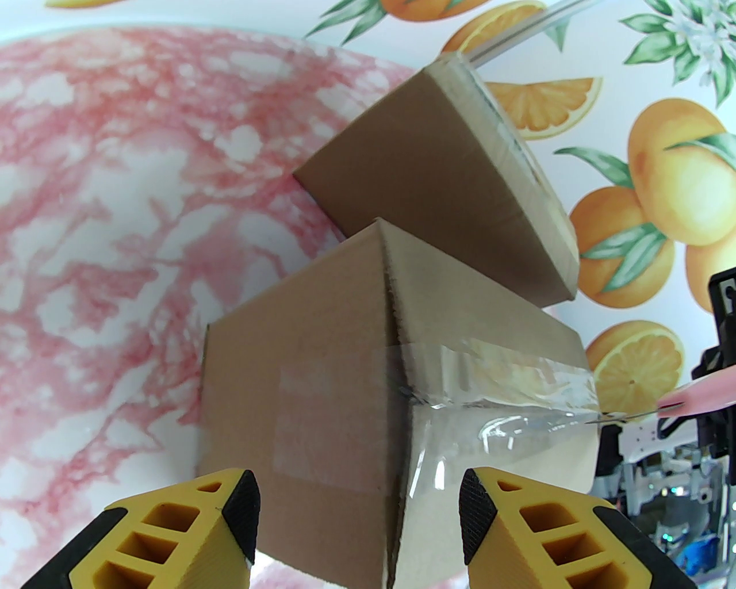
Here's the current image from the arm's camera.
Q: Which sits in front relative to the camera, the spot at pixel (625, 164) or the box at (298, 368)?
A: The box at (298, 368).
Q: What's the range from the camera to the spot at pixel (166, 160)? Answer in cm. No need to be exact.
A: 26 cm.
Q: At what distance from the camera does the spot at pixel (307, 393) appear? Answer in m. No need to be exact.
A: 0.14 m.
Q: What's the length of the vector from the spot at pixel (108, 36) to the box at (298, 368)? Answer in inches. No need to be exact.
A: 14 in.
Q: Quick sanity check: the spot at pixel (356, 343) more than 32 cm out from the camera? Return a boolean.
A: False
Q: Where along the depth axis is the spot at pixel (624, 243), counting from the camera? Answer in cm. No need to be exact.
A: 67 cm.
